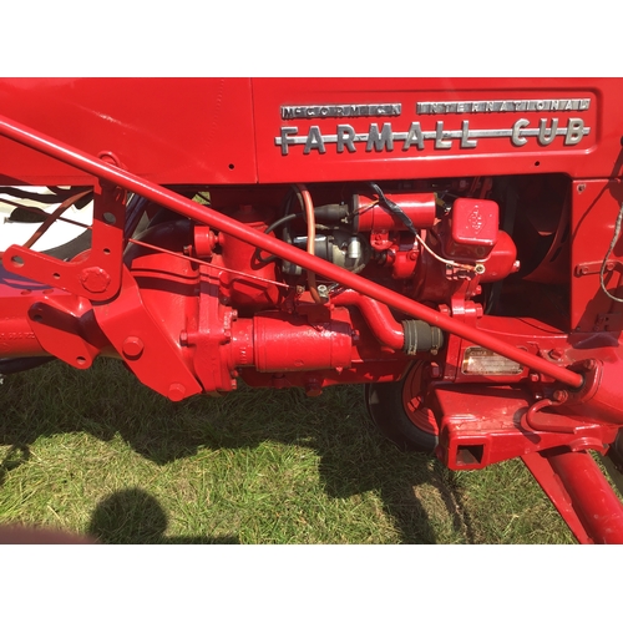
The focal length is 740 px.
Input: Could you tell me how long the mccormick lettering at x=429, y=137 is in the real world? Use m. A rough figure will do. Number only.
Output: 0.6
